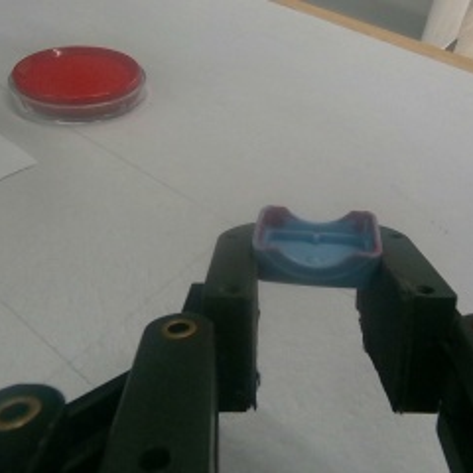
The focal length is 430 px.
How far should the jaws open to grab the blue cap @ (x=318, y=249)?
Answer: Roughly 0.012 meters.
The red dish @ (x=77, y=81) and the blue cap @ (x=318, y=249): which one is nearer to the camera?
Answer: Closer: the blue cap
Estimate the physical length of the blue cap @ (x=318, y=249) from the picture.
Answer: Roughly 0.024 meters at its longest.
